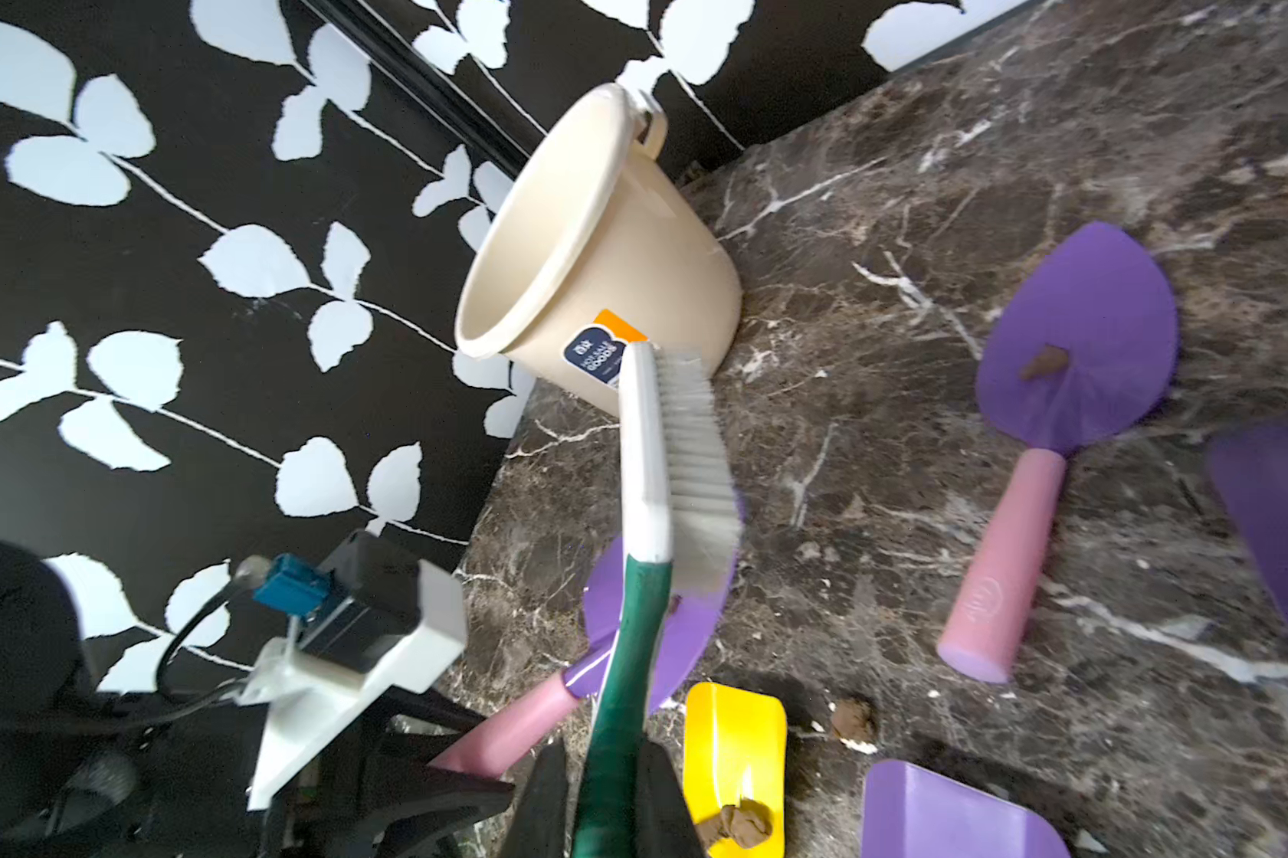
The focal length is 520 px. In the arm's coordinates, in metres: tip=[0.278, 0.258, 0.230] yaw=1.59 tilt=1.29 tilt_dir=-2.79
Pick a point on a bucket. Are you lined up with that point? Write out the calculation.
Bucket: pixel (601, 267)
Spot straight below the gripper: (986, 846)
Error right in the image ≈ -0.066 m
Error up in the image ≈ 0.298 m
Image right, in the arm's axes = (cos(yaw), sin(yaw)) = (cos(1.59), sin(1.59)) = (-0.019, 1.000)
Image up, in the arm's axes = (-sin(yaw), cos(yaw)) = (-1.000, -0.019)
Move = error right × image right + error up × image up = -0.066 × (-0.019, 1.000) + 0.298 × (-1.000, -0.019) = (-0.297, -0.072) m
New position = tip + move = (0.278, 0.258) + (-0.297, -0.072) = (-0.019, 0.186) m
Distance to move = √((-0.297)² + (-0.072)²) = 0.306 m
Lined up (within 0.02 m)? 0.306 ≥ 0.02, so no
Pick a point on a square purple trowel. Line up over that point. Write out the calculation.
Square purple trowel: pixel (948, 842)
Spot straight below the gripper: (986, 846)
Error right in the image ≈ -0.014 m
Error up in the image ≈ 0.002 m
Image right, in the arm's axes = (cos(yaw), sin(yaw)) = (cos(1.59), sin(1.59)) = (-0.019, 1.000)
Image up, in the arm's axes = (-sin(yaw), cos(yaw)) = (-1.000, -0.019)
Move = error right × image right + error up × image up = -0.014 × (-0.019, 1.000) + 0.002 × (-1.000, -0.019) = (-0.002, -0.014) m
New position = tip + move = (0.278, 0.258) + (-0.002, -0.014) = (0.276, 0.244) m
Distance to move = √((-0.002)² + (-0.014)²) = 0.014 m
Already lined up (within 0.02 m)? 0.014 < 0.02, so yes
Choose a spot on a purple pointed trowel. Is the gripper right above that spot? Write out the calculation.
Purple pointed trowel: pixel (1076, 369)
Spot straight below the gripper: (986, 846)
Error right in the image ≈ 0.107 m
Error up in the image ≈ 0.171 m
Image right, in the arm's axes = (cos(yaw), sin(yaw)) = (cos(1.59), sin(1.59)) = (-0.019, 1.000)
Image up, in the arm's axes = (-sin(yaw), cos(yaw)) = (-1.000, -0.019)
Move = error right × image right + error up × image up = 0.107 × (-0.019, 1.000) + 0.171 × (-1.000, -0.019) = (-0.173, 0.104) m
New position = tip + move = (0.278, 0.258) + (-0.173, 0.104) = (0.105, 0.362) m
Distance to move = √((-0.173)² + 0.104²) = 0.202 m
Lined up (within 0.02 m)? 0.202 ≥ 0.02, so no
